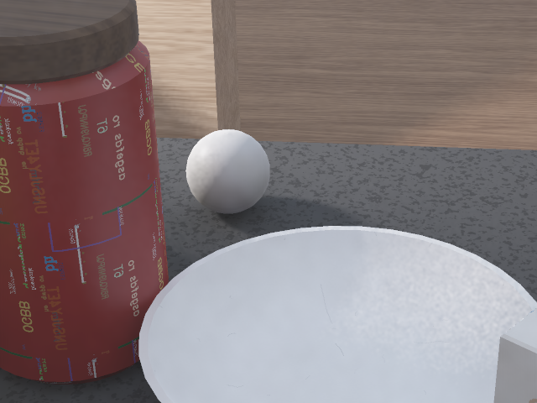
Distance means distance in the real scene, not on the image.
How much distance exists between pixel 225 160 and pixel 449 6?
7.479 ft

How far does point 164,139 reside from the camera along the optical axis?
21.64 inches

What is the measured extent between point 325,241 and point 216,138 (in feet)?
0.269

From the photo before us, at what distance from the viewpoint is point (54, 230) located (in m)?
0.338

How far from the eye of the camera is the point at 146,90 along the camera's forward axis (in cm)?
34.4

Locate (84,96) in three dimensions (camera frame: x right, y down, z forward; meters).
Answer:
(-0.056, -0.032, 0.321)

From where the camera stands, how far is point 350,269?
408 mm

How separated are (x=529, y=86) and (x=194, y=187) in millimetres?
1818

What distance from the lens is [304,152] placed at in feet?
1.746

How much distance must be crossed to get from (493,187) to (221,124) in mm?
1161

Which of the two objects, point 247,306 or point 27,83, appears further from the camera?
point 247,306

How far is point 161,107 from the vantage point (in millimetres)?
1599

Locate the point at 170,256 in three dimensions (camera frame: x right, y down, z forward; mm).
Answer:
(-41, 23, 448)

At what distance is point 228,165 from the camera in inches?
17.95

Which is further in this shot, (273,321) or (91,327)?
(273,321)

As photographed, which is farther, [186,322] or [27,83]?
[186,322]

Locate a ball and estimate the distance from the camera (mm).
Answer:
(227, 171), 456 mm

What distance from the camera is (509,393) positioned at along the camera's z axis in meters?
0.277
